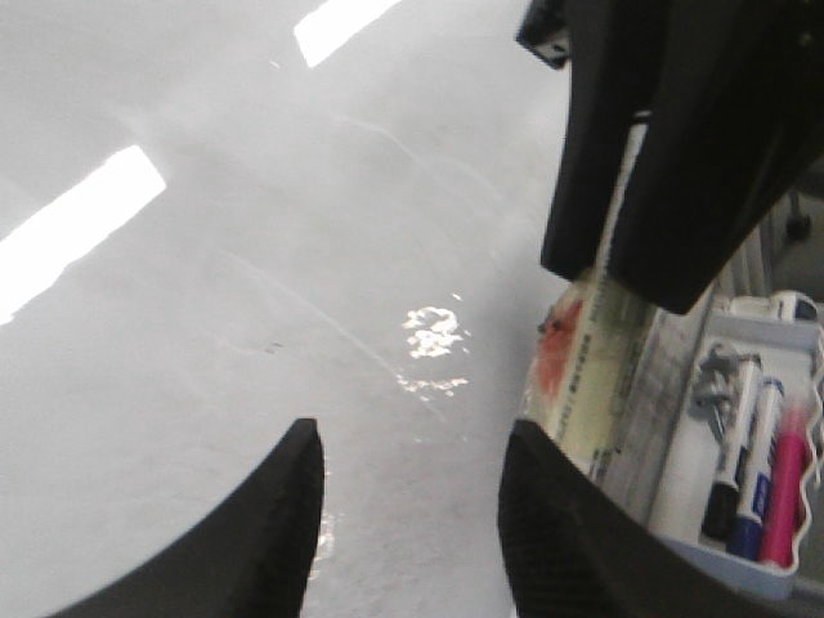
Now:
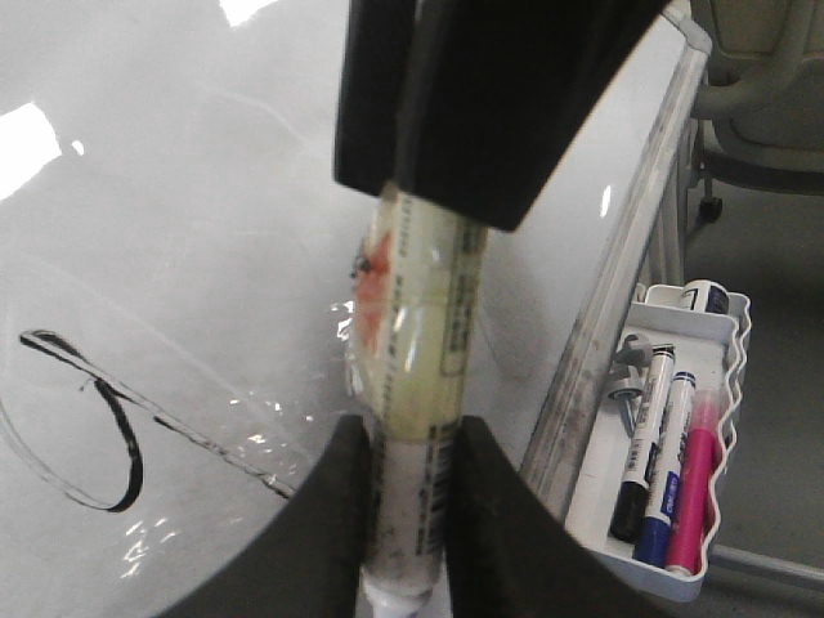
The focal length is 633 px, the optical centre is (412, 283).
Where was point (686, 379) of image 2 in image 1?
[774, 386]
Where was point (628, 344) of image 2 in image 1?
[715, 353]
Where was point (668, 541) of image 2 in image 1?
[760, 538]
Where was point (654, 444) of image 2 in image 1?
[744, 448]
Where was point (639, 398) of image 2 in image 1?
[727, 405]
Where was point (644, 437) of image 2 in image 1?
[733, 441]
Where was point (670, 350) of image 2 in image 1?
[757, 360]
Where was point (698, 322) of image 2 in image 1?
[785, 333]
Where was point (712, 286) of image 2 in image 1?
[799, 298]
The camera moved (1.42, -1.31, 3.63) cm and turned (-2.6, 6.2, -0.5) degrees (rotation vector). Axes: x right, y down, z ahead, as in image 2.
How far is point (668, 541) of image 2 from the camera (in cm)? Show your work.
Same point in image 1: (760, 538)
Lens distortion: small
With the camera's turn undone = (760, 538) rotated by (2.6, -6.2, 0.5) degrees = (669, 496)
Shift in y = 496 - 541 = -45 px
Pixels from centre = 496 - 283 = 213 px
Depth = (focal length * move down - pixels from centre * move ahead) / shift = (633 * (-1.31) - 213 * 3.63) / (-45) = (-829.23 - 773.19) / (-45) = -1602.42 / (-45) = 35.6 cm
